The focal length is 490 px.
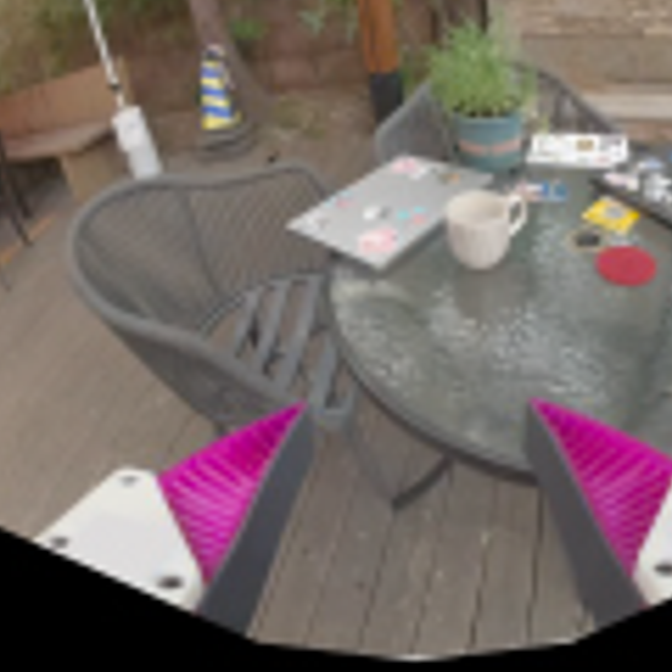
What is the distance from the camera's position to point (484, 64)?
73.7 centimetres

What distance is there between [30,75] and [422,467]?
4.611 metres

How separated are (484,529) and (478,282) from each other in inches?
30.11

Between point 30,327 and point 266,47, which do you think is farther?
point 266,47

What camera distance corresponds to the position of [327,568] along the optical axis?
3.768 ft

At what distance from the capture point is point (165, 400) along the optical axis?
1.610m

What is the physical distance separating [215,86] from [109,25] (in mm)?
1457

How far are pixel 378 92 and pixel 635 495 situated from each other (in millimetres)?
2998

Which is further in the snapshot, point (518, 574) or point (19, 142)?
point (19, 142)

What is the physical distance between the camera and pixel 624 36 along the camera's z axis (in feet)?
7.990

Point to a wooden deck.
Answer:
[14,406]

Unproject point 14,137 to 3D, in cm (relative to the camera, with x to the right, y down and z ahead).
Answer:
(-291.2, -144.8, 330.6)

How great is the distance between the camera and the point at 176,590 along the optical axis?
0.072m

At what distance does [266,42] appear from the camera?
123.17 inches

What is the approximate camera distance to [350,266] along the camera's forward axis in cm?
74.2

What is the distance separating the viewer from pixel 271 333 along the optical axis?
3.849 ft

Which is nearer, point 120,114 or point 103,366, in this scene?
point 103,366

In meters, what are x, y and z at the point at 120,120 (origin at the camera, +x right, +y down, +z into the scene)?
(-1.454, -1.276, 2.727)
